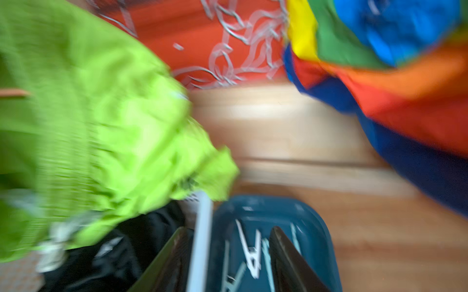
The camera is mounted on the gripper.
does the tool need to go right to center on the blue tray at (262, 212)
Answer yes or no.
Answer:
yes
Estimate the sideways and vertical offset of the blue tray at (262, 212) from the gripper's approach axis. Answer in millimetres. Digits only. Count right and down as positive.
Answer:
57, 144
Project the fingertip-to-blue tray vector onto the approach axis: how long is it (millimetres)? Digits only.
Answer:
145
